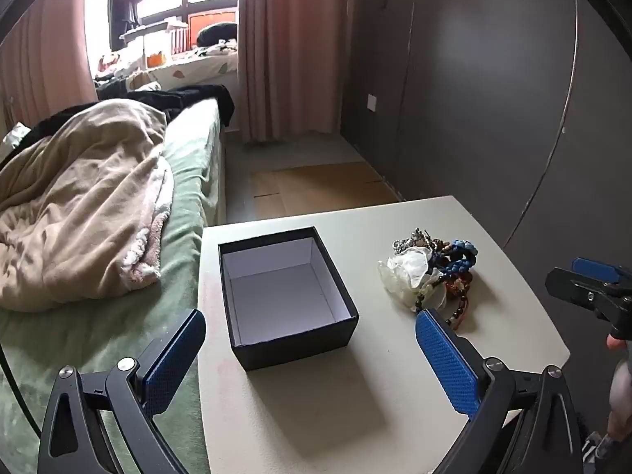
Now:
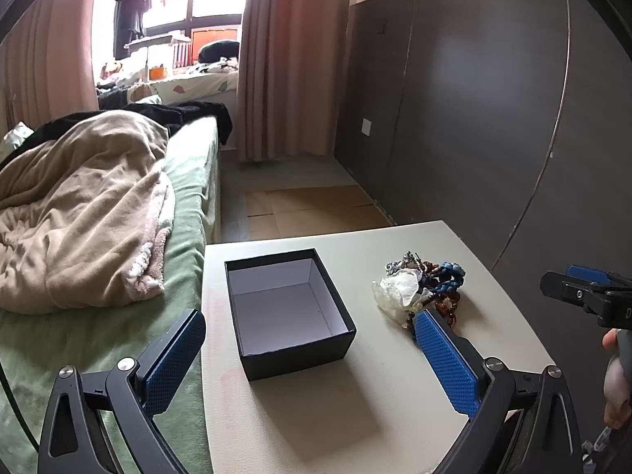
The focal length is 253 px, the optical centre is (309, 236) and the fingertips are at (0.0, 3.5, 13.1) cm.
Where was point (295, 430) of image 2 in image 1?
[295, 423]
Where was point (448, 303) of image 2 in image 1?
[460, 284]
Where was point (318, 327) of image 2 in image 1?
[320, 312]
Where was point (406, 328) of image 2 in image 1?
[414, 311]
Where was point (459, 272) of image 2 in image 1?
[471, 251]
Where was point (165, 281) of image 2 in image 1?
[161, 267]
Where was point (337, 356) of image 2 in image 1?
[340, 343]
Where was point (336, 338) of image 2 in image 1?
[338, 325]
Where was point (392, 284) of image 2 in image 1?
[399, 264]
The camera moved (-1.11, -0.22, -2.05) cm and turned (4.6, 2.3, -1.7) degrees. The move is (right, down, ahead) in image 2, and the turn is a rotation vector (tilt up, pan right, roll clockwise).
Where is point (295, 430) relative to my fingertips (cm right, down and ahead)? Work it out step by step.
Same point in image 1: (295, 423)
Lens distortion: too large to triangulate
Depth ~ 17.7 cm
Right of the camera ~ -1.2 cm
Down from the camera ~ 17.2 cm
From the fingertips = (right, down, depth) - fingertips = (-1.2, 17.2, 17.7) - (0.0, 3.5, 13.1) = (-1.2, 13.7, 4.6) cm
Is that point where the fingertips would close? no
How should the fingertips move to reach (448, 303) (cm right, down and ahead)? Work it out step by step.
Same point in image 1: (460, 284)
Lens distortion: too large to triangulate
Depth ~ 27.1 cm
Right of the camera ~ 17.2 cm
Down from the camera ~ 8.2 cm
From the fingertips = (right, down, depth) - fingertips = (17.2, 8.2, 27.1) - (0.0, 3.5, 13.1) = (17.2, 4.7, 14.0) cm
Is that point where the fingertips would close? no
